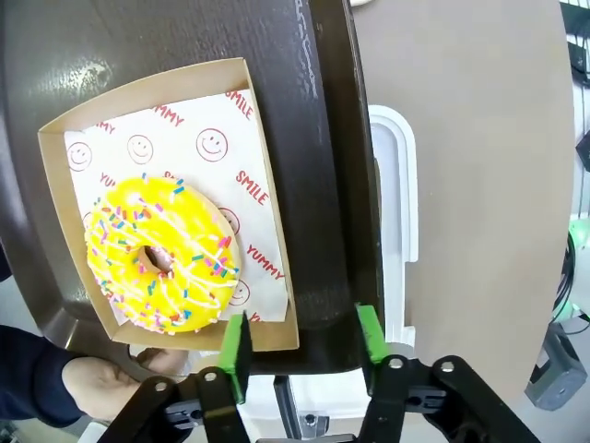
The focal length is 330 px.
Operator: From this vantage point, how far off is the point at x=390, y=371? Roughly is fine.
Robot: 0.09 meters
Operator: From where the camera stands, is the point at x=193, y=284 or the point at x=403, y=242 closer?
Robot: the point at x=193, y=284
Operator: How far does the point at x=518, y=89 sit from the point at x=479, y=143? Roughly is fine.
Robot: 0.09 meters
Operator: What distance is the point at x=462, y=110 from the camera at? Roughly is fine.
Robot: 0.33 meters
Operator: The point at x=479, y=143 is how far from the camera? Roughly is fine.
Robot: 0.34 meters
Operator: Camera-to-point at x=518, y=89 range? Roughly is fine.
Robot: 0.31 meters
Operator: Next, the distance between the point at x=403, y=242 and the point at x=193, y=284. Roughly is fine.
Robot: 0.27 meters
Operator: How much distance separates the camera from the point at x=397, y=197? Roughly is fine.
Robot: 0.36 meters
